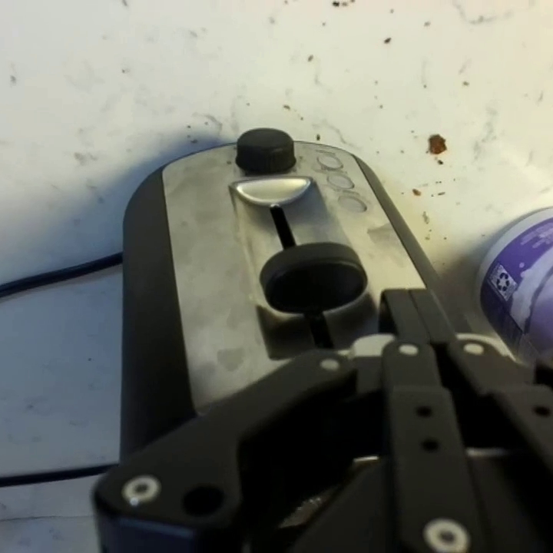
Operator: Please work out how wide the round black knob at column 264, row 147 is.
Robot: 2.7 cm
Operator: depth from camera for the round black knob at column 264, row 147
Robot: 26.0 cm
